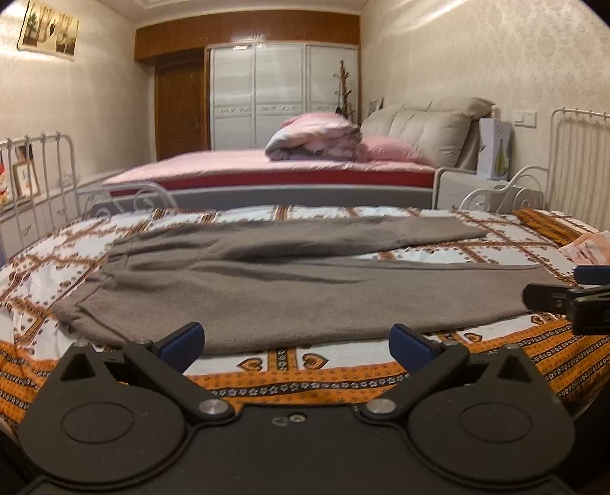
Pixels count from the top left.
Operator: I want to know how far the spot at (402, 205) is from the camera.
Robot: Around 1.37 metres
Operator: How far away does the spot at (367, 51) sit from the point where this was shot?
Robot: Around 3.00 metres
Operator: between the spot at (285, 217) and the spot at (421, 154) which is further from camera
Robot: The spot at (421, 154)
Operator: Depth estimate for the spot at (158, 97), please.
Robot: Around 3.62 metres
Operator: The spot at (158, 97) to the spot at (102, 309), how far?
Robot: Around 4.68 metres
